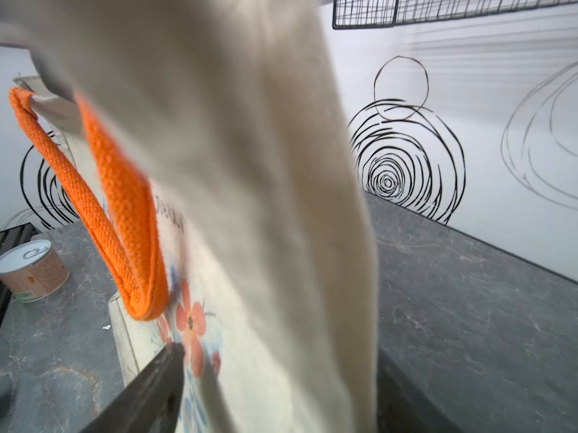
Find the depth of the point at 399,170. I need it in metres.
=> 0.575 metres.
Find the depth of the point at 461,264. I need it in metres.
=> 0.406 metres.
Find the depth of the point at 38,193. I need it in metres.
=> 0.541 metres.
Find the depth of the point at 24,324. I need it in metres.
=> 0.329 metres.
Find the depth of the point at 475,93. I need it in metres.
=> 0.427 metres.
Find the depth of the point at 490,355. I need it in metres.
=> 0.293 metres.
